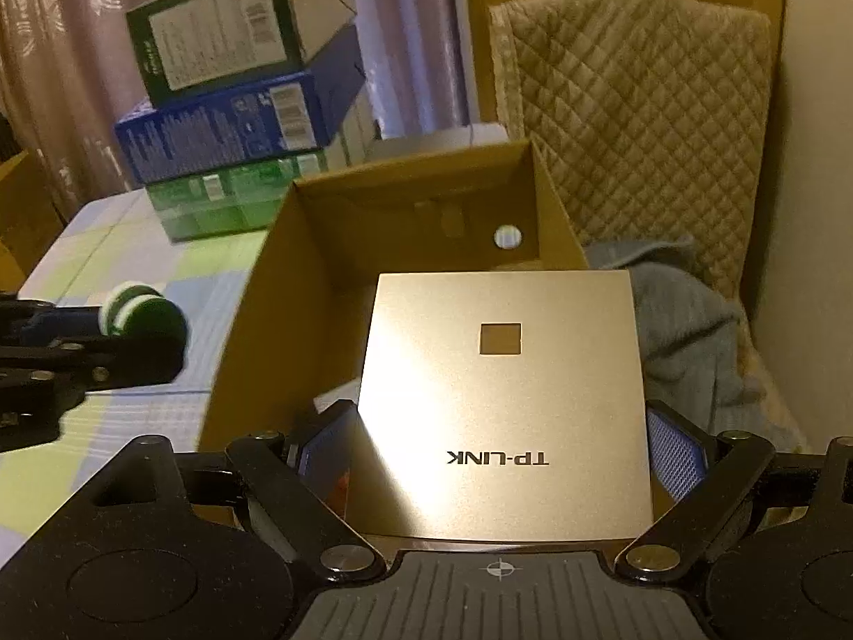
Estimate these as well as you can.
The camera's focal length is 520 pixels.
Give me the width of the slick gold TP-LINK box seen at (501, 400), please. (Unit: centimetres) Return JSON.
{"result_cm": 7.6}
I want to know how far the slick gold TP-LINK box seen at (501, 400) is from the camera. (Unit: centimetres) Return JSON.
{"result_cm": 13.4}
From this vantage point, how far off is the cardboard box seen at (257, 303) (centimetres)? Return JSON.
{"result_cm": 32.3}
